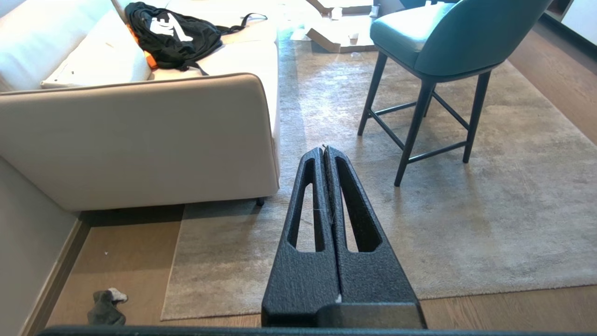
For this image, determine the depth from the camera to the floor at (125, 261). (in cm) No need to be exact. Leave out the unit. 117
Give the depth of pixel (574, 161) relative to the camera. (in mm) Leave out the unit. 1404
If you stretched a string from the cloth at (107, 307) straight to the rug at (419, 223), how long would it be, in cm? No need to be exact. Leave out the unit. 118
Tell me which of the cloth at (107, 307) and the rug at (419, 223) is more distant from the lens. rug
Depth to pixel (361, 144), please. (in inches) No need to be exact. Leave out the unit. 60
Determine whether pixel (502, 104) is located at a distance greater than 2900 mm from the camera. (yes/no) No
